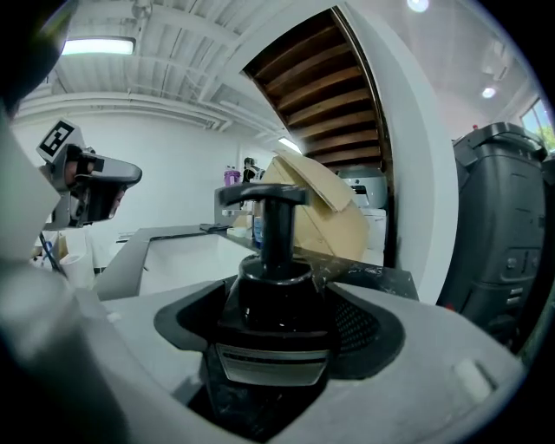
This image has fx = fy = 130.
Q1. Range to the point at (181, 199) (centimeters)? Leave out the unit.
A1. 200.1

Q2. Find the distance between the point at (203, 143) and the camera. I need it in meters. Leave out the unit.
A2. 2.123

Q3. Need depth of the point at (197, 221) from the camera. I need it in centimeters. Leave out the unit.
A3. 221.2

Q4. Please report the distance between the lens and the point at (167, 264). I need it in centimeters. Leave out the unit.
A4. 43.7

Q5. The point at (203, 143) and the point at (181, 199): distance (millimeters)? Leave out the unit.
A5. 1154

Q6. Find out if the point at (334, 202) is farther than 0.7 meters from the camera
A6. no

